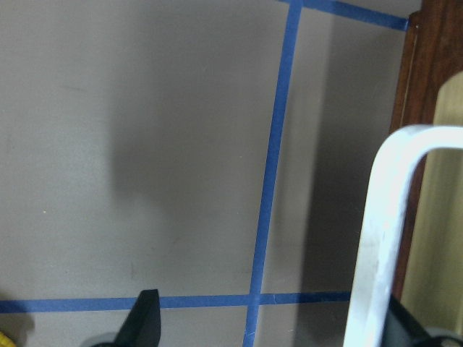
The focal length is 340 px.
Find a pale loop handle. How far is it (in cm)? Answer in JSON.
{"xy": [387, 217], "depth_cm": 13.5}
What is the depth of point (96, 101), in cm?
22.7
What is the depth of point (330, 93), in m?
0.268
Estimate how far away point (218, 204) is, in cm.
26.2
